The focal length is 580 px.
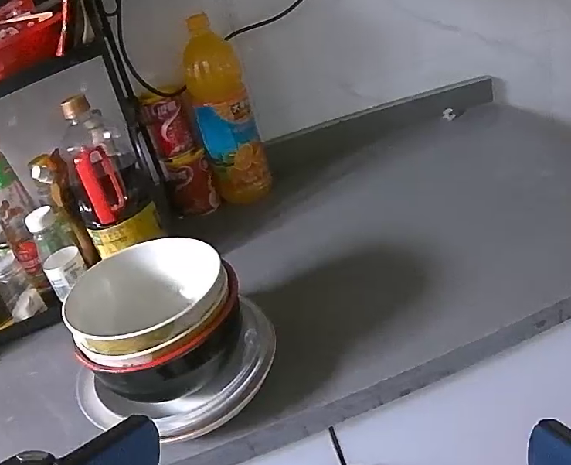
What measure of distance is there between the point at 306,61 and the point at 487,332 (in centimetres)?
52.2

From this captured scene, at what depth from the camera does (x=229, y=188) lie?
825mm

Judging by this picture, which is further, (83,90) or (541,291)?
(83,90)

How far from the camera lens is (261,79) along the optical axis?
848 mm

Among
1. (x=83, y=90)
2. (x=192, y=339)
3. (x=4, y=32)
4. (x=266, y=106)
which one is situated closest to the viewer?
(x=192, y=339)

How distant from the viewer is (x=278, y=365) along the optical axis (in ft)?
1.763

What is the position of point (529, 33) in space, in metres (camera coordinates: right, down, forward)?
(0.422, -0.360, 0.907)

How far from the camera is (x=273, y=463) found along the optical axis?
52.6 cm

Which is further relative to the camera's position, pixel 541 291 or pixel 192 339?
pixel 541 291

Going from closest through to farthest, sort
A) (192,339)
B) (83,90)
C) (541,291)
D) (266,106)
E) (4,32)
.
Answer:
(192,339) < (541,291) < (4,32) < (83,90) < (266,106)

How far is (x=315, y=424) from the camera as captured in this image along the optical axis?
500 mm

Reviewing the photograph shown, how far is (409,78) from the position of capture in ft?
2.950

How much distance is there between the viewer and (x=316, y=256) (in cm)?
67.3

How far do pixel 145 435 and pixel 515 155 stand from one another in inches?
29.37

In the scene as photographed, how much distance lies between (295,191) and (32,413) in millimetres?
467

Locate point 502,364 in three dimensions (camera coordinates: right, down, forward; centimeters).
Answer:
(21.8, 13.1, 53.6)

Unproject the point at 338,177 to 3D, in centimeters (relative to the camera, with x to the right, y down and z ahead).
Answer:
(7.5, -8.0, 82.5)

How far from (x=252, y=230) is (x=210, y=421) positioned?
1.083ft

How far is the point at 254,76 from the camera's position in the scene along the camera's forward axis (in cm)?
84.3

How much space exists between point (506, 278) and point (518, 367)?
0.095 m

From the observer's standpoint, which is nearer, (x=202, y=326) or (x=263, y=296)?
(x=202, y=326)

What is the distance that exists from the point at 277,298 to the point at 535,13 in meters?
0.694

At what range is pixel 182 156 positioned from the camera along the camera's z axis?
31.51 inches
